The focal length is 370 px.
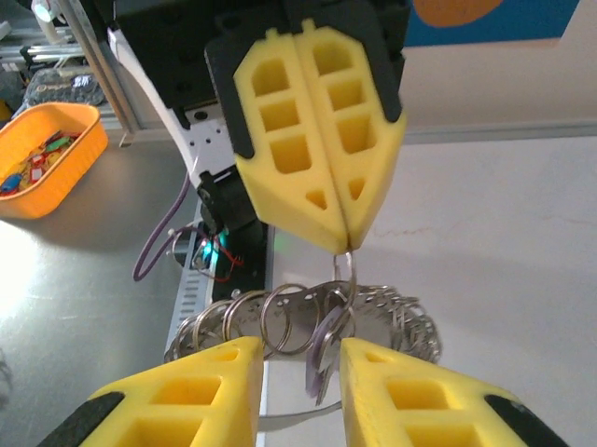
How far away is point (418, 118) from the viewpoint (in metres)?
0.744

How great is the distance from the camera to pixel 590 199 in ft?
1.837

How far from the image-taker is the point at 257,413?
0.085 m

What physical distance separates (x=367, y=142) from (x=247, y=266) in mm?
414

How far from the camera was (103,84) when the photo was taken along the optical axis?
2.143 feet

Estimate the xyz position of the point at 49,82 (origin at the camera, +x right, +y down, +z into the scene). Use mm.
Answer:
(-550, -315, 808)

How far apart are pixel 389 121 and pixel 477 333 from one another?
1.370ft

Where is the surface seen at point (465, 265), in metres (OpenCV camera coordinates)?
(0.230, 0.058, 0.498)

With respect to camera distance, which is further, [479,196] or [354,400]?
[479,196]

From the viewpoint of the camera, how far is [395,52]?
0.498 feet

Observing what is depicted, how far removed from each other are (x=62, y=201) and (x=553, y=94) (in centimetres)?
92.5

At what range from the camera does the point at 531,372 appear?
40.7 centimetres

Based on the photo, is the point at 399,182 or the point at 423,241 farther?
the point at 399,182

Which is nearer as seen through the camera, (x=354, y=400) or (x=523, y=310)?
(x=354, y=400)

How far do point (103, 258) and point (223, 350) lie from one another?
531mm

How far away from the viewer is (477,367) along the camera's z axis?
41.4 centimetres

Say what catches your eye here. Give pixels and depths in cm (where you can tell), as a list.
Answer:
- keyring (280, 317)
- orange bin (56, 191): 59.0 cm

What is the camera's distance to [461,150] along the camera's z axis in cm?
64.5
